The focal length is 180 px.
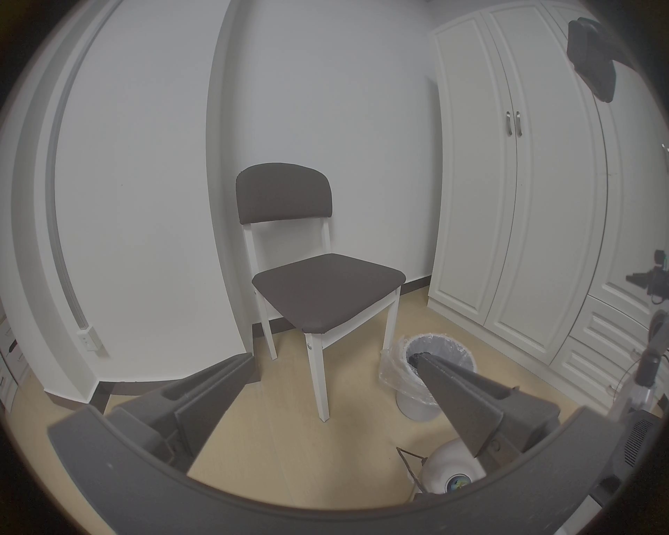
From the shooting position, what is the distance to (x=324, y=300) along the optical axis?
16.23 inches

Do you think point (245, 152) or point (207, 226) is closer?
point (207, 226)

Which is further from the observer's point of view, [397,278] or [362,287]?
[397,278]

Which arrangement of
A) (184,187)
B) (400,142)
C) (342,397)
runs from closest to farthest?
1. (184,187)
2. (342,397)
3. (400,142)

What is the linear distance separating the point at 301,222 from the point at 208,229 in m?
0.446

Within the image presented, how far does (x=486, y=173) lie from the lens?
61.1 cm

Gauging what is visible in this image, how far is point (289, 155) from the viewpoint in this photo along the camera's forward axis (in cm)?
69.1

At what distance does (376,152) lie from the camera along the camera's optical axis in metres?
0.852

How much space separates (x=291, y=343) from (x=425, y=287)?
1130 mm

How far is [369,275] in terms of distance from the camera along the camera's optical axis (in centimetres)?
54.8

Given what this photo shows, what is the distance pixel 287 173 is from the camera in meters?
0.588

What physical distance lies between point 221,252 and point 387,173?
0.908m

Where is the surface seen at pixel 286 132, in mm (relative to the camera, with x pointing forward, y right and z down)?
(648, -208, -585)

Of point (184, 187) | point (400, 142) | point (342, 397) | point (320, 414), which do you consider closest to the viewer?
point (184, 187)

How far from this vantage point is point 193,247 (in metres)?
0.416

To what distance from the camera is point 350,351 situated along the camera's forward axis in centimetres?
80.6

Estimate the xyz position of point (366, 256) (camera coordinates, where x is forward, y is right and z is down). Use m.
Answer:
(1.044, 0.186, -0.073)

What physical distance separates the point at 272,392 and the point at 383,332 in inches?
24.33

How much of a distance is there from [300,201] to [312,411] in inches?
29.93

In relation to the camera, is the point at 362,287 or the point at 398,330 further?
the point at 398,330

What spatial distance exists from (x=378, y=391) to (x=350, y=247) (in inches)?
27.56

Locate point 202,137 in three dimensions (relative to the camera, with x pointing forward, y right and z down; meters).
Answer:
(0.335, -0.341, -0.338)

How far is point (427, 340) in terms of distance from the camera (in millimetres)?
549
